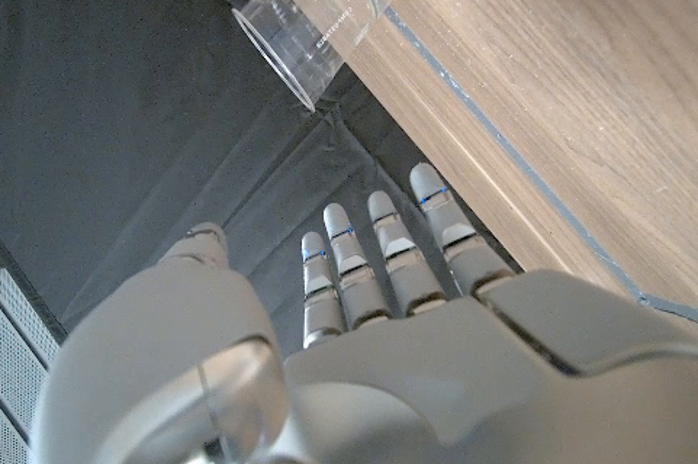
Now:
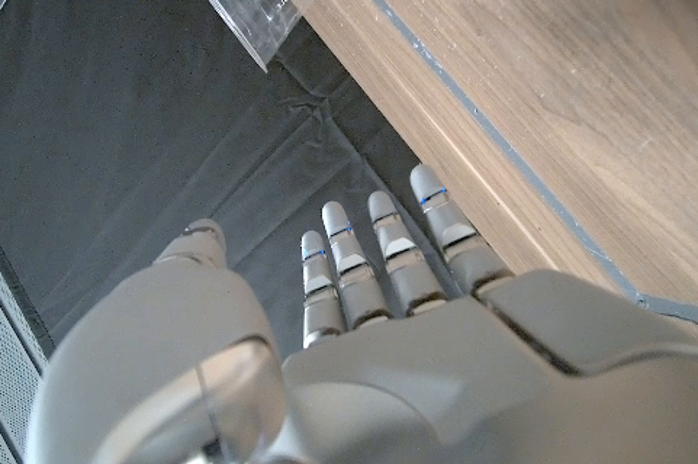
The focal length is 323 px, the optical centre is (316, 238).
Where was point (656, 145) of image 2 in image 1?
[669, 193]
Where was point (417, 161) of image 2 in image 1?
[421, 161]
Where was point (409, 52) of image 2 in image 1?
[434, 78]
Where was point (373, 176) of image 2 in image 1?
[385, 177]
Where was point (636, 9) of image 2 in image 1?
[663, 101]
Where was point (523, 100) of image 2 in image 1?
[549, 138]
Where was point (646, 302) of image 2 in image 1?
[647, 300]
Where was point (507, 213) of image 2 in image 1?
[519, 216]
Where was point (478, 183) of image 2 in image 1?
[492, 189]
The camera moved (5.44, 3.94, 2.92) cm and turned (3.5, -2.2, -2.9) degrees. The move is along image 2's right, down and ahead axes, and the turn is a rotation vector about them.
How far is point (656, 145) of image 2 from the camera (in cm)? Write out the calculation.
Match in image 1: (669, 193)
Lens distortion: small, but non-square pixels can throw off triangulation
Depth by eye ≈ 15.9 cm
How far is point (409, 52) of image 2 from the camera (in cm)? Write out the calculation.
Match in image 1: (434, 78)
Lens distortion: small, but non-square pixels can throw off triangulation
Depth by eye ≈ 31.8 cm
